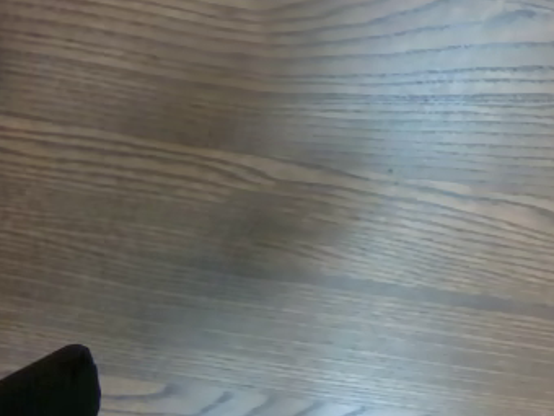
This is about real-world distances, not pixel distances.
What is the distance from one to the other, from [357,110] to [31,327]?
257 mm

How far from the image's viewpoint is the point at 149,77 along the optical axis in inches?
13.47

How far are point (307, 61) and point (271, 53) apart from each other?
0.023m

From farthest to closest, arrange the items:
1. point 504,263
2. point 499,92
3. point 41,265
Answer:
point 41,265 → point 504,263 → point 499,92

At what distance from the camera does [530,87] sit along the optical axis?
0.320 m

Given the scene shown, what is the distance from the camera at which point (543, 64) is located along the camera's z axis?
12.46 inches

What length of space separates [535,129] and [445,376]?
18.1 centimetres

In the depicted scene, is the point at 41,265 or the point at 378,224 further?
the point at 41,265

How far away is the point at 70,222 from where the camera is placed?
36.5cm

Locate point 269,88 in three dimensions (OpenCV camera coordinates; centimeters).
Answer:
(-0.4, -7.5, 33.6)

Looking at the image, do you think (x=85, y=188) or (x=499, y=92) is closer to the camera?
(x=499, y=92)

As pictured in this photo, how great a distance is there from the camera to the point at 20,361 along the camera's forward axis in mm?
387

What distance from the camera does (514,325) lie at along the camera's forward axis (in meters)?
0.351

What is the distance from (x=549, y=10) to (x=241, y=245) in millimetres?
251

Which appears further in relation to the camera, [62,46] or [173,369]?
[173,369]

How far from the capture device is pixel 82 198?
36.1 centimetres

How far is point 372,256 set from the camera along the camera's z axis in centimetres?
35.0

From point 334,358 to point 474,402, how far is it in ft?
0.350

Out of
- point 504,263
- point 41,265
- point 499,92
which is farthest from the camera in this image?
point 41,265

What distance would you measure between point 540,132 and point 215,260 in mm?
230

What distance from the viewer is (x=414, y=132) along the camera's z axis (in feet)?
1.091

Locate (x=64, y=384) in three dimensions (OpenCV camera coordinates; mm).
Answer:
(-35, 29, 96)

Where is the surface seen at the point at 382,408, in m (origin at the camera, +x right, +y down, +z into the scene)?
(0.075, 0.142, 0.371)
